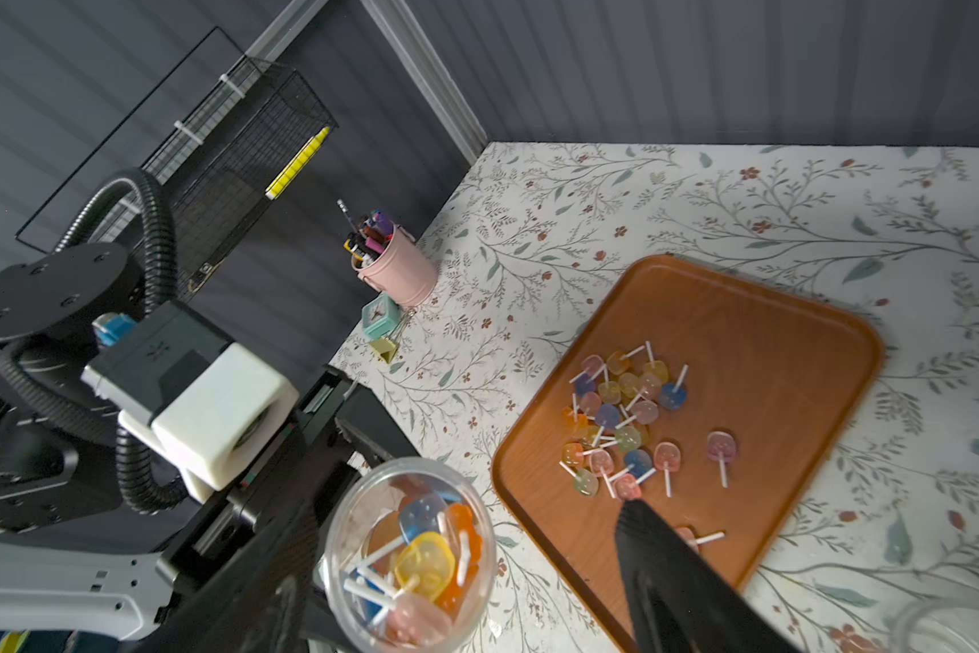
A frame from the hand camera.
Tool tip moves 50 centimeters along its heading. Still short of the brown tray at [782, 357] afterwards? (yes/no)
no

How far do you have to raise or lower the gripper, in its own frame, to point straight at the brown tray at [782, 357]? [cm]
You'd move 9.3 centimeters down.

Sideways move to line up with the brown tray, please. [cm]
Roughly 26.0 centimeters to the right.

